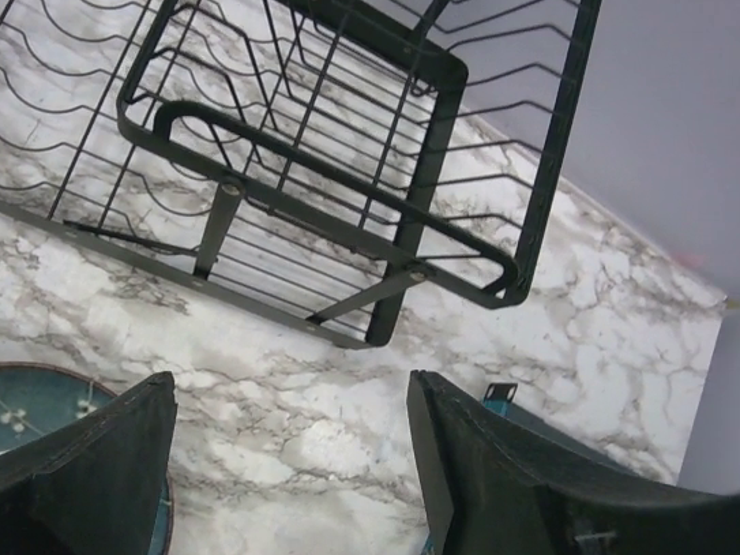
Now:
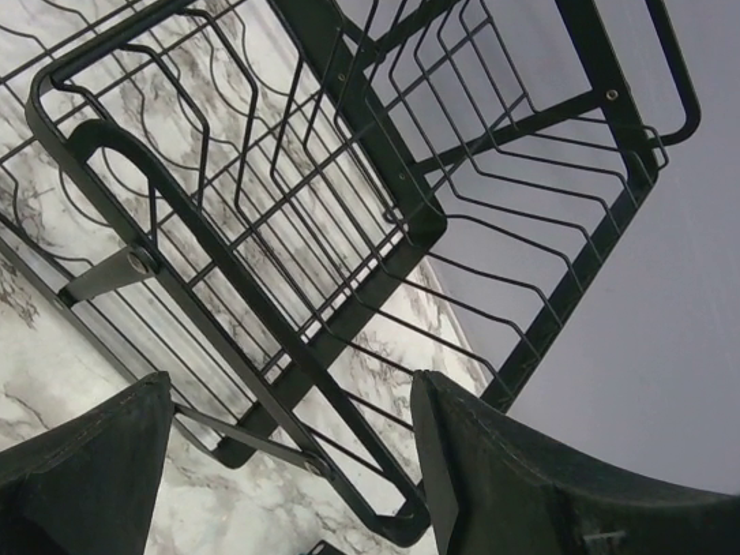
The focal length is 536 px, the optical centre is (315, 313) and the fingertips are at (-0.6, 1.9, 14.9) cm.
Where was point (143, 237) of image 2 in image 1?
[226, 169]
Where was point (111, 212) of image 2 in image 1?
[198, 164]
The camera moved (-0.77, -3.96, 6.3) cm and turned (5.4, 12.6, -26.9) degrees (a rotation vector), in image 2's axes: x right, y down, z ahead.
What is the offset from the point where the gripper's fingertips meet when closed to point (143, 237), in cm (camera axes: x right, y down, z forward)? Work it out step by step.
Match in image 1: (226, 169)
Lens distortion: small
Corrected for the turn = (226, 169) rotated by (-5.4, -12.6, 26.9) degrees = (174, 162)
Parallax in y = 162 - 237 = -75 px
Pixels from centre = 162 - 313 = -151 px
Depth = (focal length * move down - pixels from centre * move ahead) / parallax = (536 * (-3.96) - (-151) * 6.3) / (-75) = (-2122.56 - (-951.3)) / (-75) = -1171.26 / (-75) = 15.6 cm
Right of the camera = (x - centre x) * depth / focal length = (143 - 315) * 15.6 / 536 = -5.0 cm
Down from the camera = (y - centre y) * depth / focal length = (237 - 313) * 15.6 / 536 = -2.2 cm
From the fingertips = (right, down, depth) - fingertips = (-5.0, -2.2, 15.6) - (-0.6, 1.9, 14.9) = (-4.4, -4.1, 0.7) cm
Between the fingers? no
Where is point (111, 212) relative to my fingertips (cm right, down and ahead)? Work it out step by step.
Match in image 1: (198, 164)
Lens distortion: small
Corrected for the turn = (198, 164) rotated by (-5.4, -12.6, 26.9) degrees = (150, 143)
Parallax in y = 143 - 212 = -69 px
Pixels from centre = 143 - 313 = -170 px
Depth = (focal length * move down - pixels from centre * move ahead) / parallax = (536 * (-3.96) - (-170) * 6.3) / (-69) = (-2122.56 - (-1071)) / (-69) = -1051.56 / (-69) = 15.2 cm
Right of the camera = (x - centre x) * depth / focal length = (111 - 315) * 15.2 / 536 = -5.8 cm
Down from the camera = (y - centre y) * depth / focal length = (212 - 313) * 15.2 / 536 = -2.9 cm
From the fingertips = (right, down, depth) - fingertips = (-5.8, -2.9, 15.2) - (-0.6, 1.9, 14.9) = (-5.2, -4.8, 0.3) cm
Between the fingers? no
